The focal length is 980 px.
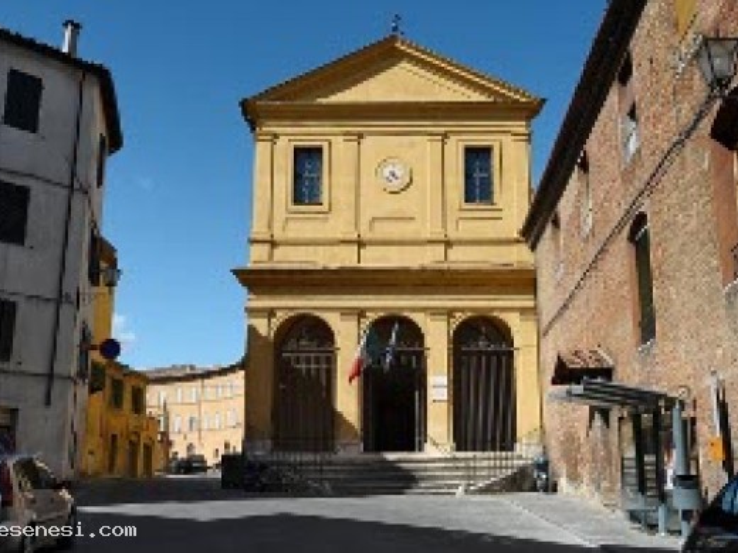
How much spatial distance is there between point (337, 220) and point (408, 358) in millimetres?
4655

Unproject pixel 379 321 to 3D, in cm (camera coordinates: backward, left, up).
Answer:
(-2888, -31, -131)

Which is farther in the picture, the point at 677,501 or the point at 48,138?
the point at 48,138

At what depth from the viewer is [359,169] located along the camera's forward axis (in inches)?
1184

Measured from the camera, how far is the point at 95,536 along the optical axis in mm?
14153

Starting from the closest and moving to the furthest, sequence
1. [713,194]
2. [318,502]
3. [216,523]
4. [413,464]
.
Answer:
[713,194] → [216,523] → [318,502] → [413,464]

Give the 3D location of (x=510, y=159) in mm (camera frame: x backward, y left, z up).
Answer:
(-30325, -4348, 3605)

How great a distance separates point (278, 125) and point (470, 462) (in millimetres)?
11821

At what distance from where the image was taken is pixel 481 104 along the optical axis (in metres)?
30.5

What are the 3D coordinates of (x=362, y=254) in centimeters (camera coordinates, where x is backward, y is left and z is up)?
(-2930, 19, 65)

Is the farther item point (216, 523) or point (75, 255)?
point (75, 255)

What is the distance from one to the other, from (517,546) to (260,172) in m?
18.4

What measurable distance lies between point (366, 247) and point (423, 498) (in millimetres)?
8992

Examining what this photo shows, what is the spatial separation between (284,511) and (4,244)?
10.9m

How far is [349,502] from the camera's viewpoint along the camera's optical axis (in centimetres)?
2111

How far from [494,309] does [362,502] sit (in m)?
9.27

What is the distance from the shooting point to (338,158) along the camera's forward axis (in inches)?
1187

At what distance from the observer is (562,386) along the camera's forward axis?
19.3 meters

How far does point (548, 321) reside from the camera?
84.2 feet

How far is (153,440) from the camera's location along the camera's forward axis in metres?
59.7

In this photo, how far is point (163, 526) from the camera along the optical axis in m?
15.5

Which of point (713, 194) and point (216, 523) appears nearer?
point (713, 194)

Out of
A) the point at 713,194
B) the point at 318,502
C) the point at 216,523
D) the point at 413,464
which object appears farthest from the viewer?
the point at 413,464
